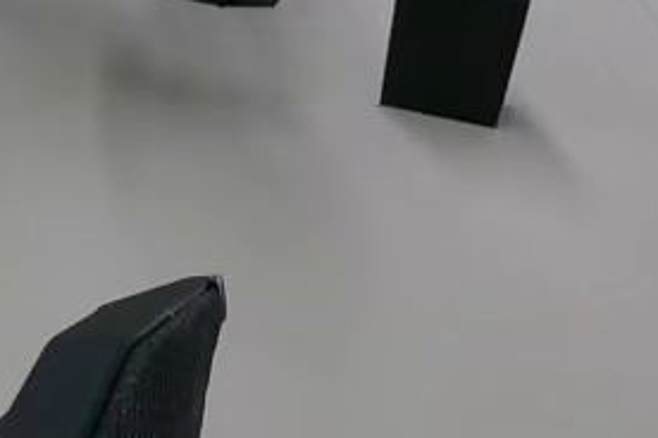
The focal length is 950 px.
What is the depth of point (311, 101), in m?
0.33
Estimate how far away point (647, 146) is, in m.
0.34
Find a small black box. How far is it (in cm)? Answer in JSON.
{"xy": [461, 10], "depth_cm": 30.4}
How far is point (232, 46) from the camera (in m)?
0.34
